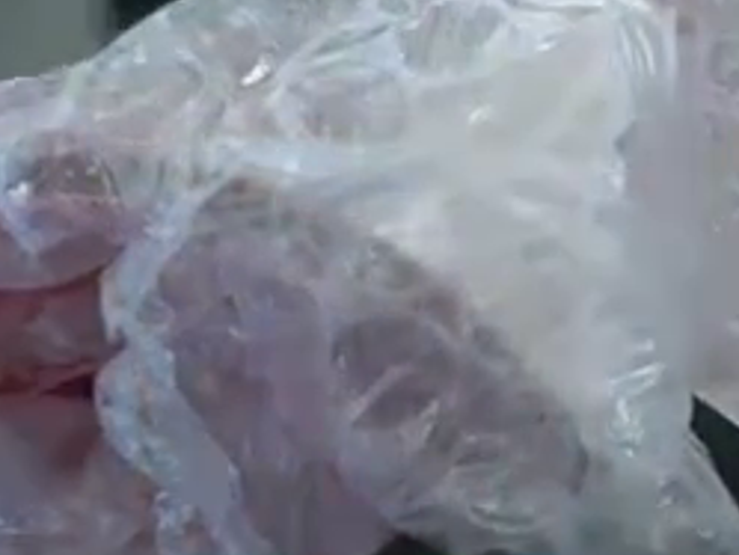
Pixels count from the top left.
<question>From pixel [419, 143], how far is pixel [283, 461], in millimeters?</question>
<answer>About 32mm.</answer>
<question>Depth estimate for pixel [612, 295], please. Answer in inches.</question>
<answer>Approximately 3.1in.</answer>
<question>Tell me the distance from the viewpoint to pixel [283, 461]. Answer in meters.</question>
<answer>Its depth is about 0.088m.</answer>
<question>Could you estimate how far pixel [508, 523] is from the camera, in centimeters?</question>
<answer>Its depth is about 6.9cm.</answer>
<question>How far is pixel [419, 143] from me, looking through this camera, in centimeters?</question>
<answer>Around 9.2cm.</answer>
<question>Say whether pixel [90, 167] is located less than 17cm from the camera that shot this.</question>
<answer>Yes</answer>
